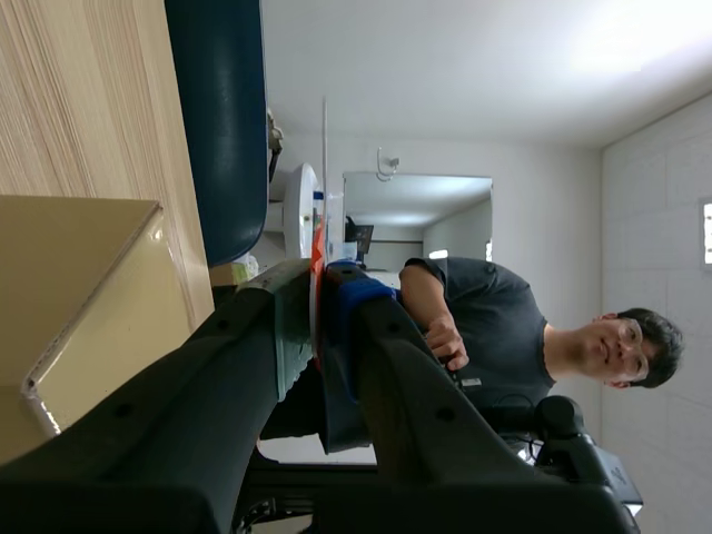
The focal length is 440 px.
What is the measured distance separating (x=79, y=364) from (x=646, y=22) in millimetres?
1957

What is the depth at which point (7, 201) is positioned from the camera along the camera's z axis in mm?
172

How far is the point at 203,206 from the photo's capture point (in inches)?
22.25

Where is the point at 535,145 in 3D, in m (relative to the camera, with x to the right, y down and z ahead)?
(1.098, -0.757, 2.754)

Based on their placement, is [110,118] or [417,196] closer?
[110,118]

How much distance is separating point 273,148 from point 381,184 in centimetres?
72.7

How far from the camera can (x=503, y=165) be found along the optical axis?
108.74 inches

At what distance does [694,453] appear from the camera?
6.784 ft

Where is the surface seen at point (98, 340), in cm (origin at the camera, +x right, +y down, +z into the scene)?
(-8.3, 2.4, 13.5)

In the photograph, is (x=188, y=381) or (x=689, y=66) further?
(x=689, y=66)

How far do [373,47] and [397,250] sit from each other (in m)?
1.620

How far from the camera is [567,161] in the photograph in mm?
2754

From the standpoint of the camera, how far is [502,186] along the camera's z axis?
276.3 cm

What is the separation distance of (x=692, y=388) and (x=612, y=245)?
2.995 ft

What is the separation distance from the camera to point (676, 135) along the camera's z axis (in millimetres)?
2170

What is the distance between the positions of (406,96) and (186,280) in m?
1.936

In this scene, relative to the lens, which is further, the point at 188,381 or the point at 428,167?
the point at 428,167

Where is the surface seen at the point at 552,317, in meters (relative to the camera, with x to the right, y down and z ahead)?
(1.196, 0.337, 2.739)

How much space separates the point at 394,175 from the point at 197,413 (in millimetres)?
2785

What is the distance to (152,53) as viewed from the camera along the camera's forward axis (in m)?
0.400

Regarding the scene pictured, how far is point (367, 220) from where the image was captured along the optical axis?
311.0 cm

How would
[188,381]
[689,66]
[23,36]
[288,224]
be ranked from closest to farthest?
[188,381], [23,36], [689,66], [288,224]

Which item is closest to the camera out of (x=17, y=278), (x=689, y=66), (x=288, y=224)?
(x=17, y=278)
